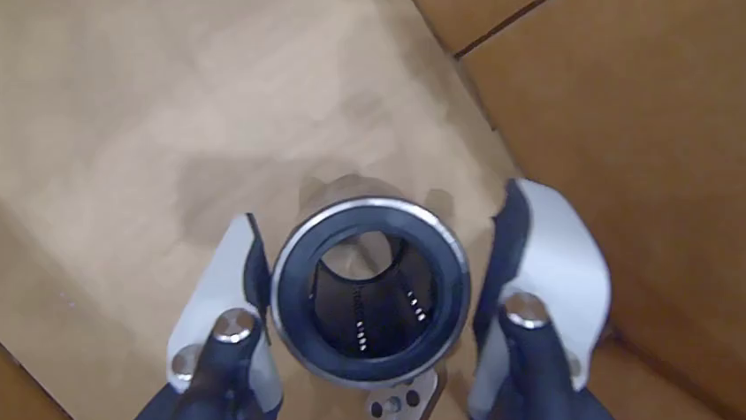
How wide must the gripper open to fit around the flanged linear bearing in cm?
The flanged linear bearing: about 4.9 centimetres.
which of the flanged linear bearing and the brown paper sheet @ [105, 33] does the camera see from farther away
The brown paper sheet is further away.
